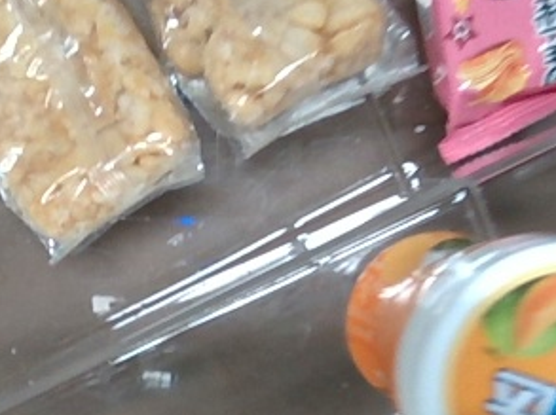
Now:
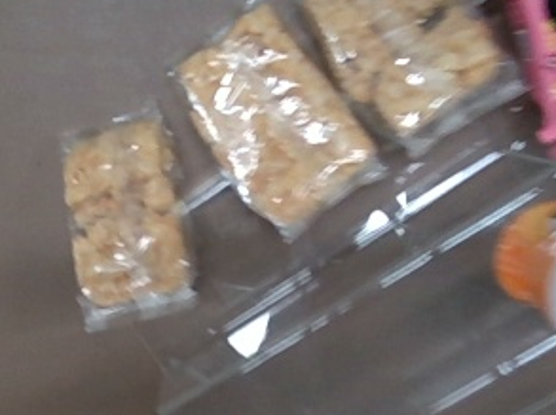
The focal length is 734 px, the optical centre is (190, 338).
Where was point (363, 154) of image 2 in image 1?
[168, 139]
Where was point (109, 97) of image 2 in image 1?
out of view
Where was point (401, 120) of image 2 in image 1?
[232, 95]
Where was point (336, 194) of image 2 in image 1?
[130, 198]
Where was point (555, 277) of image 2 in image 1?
[409, 339]
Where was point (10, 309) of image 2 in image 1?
out of view
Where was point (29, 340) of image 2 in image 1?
out of view
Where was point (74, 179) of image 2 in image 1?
out of view
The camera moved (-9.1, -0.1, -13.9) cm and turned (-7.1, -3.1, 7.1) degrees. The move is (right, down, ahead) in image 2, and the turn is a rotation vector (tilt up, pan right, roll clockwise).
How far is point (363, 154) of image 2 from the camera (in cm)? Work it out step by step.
Same point in image 1: (168, 139)
Lens distortion: small
With the camera's turn undone = (168, 139) rotated by (7.1, 3.1, -7.1) degrees = (176, 40)
Disparity in x = 176 - 363 = -187 px
Pixels from centre = 176 - 190 = -14 px
Depth = (focal length * move right - pixels from centre * move ahead) / disparity = (734 * (-9.1) - (-14) * (-13.9)) / (-187) = (-6679.4 - 194.6) / (-187) = -6874 / (-187) = 36.8 cm
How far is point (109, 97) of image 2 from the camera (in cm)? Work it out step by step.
Same point in image 1: out of view, so can't triangulate
Depth by eye: about 42.4 cm
